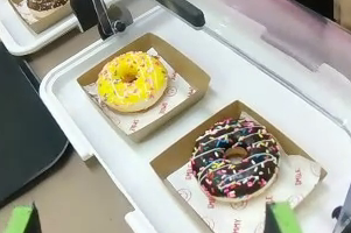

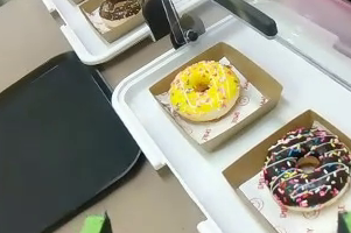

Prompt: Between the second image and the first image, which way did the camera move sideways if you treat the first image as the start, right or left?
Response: left

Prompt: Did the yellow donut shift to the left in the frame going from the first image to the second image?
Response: no

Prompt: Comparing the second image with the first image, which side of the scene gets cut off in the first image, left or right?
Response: left

